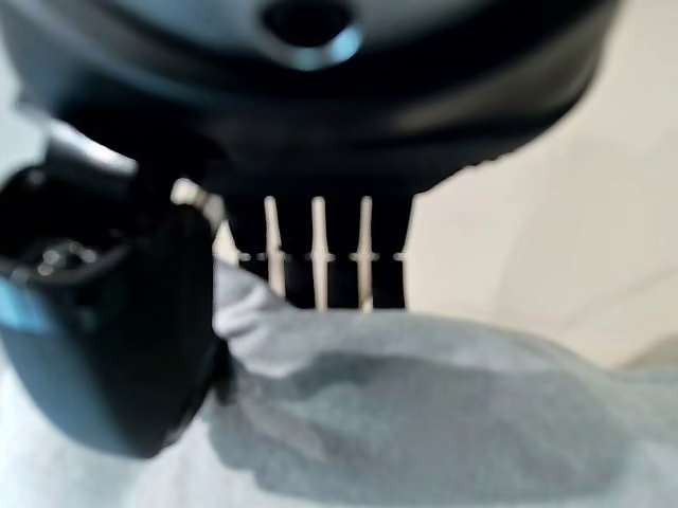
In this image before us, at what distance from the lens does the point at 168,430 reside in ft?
0.306

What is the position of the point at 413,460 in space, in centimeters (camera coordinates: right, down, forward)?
(2.6, 6.8, 11.0)

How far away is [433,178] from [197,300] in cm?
6.7

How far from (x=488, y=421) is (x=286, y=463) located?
7.4 centimetres

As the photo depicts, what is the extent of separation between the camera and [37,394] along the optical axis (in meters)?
0.071

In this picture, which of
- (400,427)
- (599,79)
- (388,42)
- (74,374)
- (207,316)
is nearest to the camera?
(388,42)

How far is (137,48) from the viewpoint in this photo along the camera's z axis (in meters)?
0.043

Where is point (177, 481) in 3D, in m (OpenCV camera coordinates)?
(-0.062, 0.083, 0.121)

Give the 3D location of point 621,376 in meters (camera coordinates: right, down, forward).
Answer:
(0.116, 0.046, 0.130)

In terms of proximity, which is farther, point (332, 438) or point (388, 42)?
point (332, 438)

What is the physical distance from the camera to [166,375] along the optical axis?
8.3 cm

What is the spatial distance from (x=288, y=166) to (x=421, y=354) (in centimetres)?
8.7

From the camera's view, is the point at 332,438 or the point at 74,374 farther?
the point at 332,438

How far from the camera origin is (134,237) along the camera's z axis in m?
0.064

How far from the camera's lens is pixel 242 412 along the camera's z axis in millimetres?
119

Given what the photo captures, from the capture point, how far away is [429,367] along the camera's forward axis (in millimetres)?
120

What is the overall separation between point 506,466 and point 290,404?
7.6cm

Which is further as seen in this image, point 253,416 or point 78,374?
point 253,416

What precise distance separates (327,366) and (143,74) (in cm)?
10.2

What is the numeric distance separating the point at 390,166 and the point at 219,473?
0.415 ft

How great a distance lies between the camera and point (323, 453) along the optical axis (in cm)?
11.5

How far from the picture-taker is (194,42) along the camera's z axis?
0.043 meters

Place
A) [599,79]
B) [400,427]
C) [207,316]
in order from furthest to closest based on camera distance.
1. [599,79]
2. [400,427]
3. [207,316]
